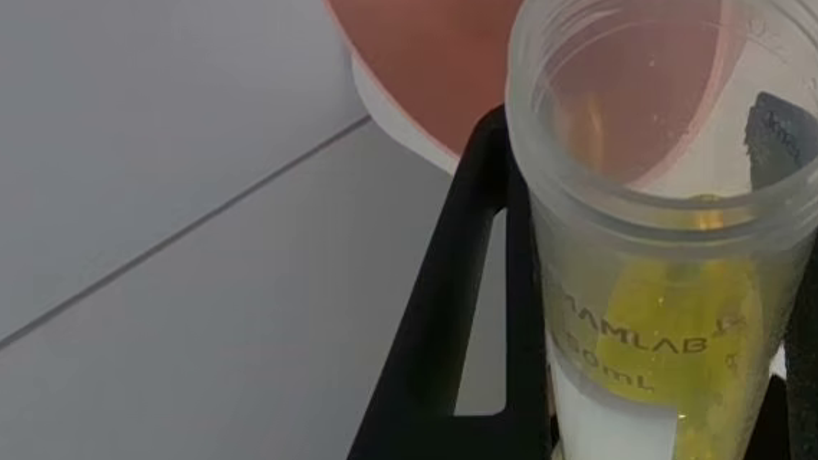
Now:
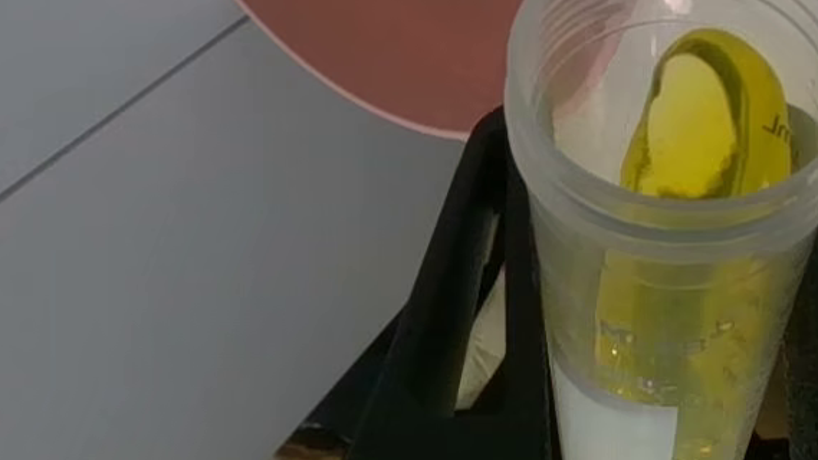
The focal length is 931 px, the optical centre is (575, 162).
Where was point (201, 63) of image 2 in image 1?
[315, 164]
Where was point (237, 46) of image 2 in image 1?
[348, 152]
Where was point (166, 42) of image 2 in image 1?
[286, 140]
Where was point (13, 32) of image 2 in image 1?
[159, 114]
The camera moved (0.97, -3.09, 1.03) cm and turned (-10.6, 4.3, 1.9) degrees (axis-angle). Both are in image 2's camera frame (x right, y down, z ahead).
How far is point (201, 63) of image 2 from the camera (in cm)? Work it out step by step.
Match in image 1: (315, 164)
Lens distortion: small
Corrected for the turn = (315, 164) rotated by (10.6, -4.3, -1.9) degrees = (230, -2)
Disparity in y = -2 - 63 = -65 px
Pixels from centre = -2 - 162 = -164 px
Depth = (focal length * move down - pixels from centre * move ahead) / disparity = (931 * (-3.09) - (-164) * 1.03) / (-65) = (-2876.79 - (-168.92)) / (-65) = -2707.87 / (-65) = 41.7 cm
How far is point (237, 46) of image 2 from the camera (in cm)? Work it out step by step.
Match in image 1: (348, 152)
Lens distortion: small
Corrected for the turn = (348, 152) rotated by (10.6, -4.3, -1.9) degrees = (264, -16)
Disparity in y = -16 - 46 = -62 px
Pixels from centre = -16 - 162 = -178 px
Depth = (focal length * move down - pixels from centre * move ahead) / disparity = (931 * (-3.09) - (-178) * 1.03) / (-62) = (-2876.79 - (-183.34)) / (-62) = -2693.45 / (-62) = 43.4 cm
